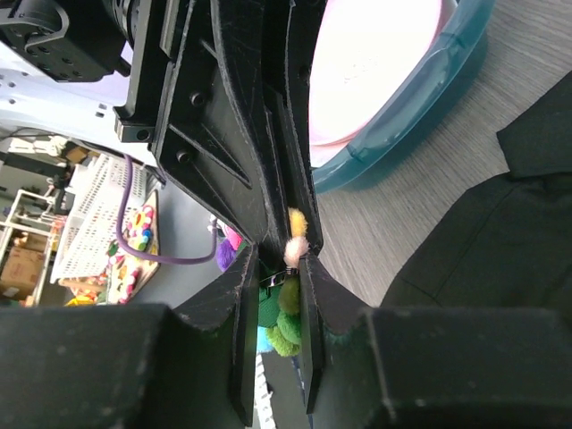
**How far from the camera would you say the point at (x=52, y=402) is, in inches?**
~1.1 in

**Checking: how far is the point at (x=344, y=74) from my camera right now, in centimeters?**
~37.6 cm

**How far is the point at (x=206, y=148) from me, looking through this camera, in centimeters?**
~15.4 cm

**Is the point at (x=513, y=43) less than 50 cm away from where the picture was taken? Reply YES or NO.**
YES

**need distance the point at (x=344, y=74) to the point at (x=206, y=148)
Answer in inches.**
~10.7 in

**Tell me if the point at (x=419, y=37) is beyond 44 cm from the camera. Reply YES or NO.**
NO

